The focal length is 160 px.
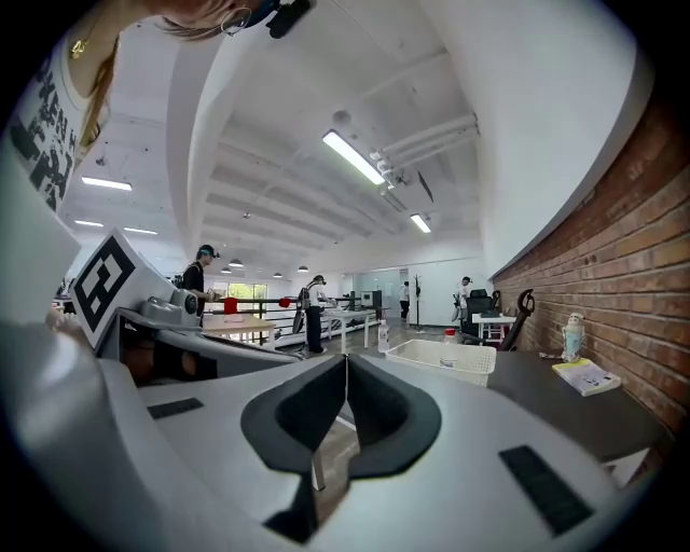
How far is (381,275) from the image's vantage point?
620.3 cm

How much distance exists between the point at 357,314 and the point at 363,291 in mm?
1697

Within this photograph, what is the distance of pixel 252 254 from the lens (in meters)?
6.310

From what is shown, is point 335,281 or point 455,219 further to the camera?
point 335,281

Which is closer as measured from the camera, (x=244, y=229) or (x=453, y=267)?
(x=453, y=267)

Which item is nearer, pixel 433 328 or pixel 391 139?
pixel 391 139

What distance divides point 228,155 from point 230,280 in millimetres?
4982

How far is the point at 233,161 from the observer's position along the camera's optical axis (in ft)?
7.969

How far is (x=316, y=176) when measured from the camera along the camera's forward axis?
9.878ft

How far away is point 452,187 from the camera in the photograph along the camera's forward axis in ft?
8.990

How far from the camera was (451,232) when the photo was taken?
15.225 feet

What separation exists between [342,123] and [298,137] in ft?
2.649

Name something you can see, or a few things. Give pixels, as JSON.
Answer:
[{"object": "box", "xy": [440, 361]}]

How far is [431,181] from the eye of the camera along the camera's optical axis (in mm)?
2736

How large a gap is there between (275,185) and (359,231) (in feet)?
11.335

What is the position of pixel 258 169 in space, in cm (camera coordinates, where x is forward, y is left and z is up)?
(281.3, 185.6, 220.0)

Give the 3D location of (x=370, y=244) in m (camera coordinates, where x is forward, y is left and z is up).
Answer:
(6.590, -0.953, 1.269)

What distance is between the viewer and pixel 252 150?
84.75 inches
